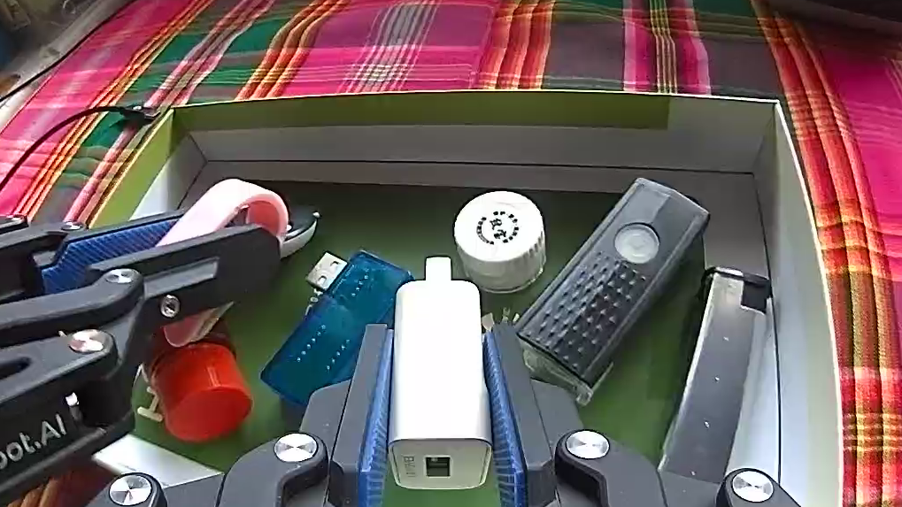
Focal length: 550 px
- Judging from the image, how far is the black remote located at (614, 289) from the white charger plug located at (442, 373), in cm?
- Around 6 centimetres.
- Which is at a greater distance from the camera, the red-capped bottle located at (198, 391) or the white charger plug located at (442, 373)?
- The red-capped bottle.
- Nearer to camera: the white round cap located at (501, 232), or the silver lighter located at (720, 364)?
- The silver lighter.
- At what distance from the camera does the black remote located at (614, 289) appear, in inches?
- Around 5 inches.
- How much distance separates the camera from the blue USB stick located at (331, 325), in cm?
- Around 15 centimetres.
